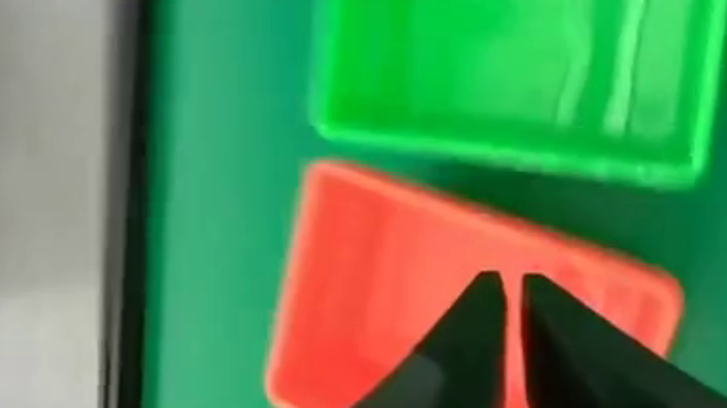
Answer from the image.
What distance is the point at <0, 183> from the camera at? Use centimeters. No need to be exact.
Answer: 197
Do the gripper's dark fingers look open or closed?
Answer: They look nearly closed, with only a narrow gap between the tips.
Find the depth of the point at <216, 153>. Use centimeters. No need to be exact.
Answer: 38
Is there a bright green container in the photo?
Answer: Yes, there is.
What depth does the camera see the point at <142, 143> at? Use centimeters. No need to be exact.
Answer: 41
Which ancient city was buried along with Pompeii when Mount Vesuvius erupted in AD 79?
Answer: Herculaneum was also buried by the eruption.
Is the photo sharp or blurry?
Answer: It's blurry.
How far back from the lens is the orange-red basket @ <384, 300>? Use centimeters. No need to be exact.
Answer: 30
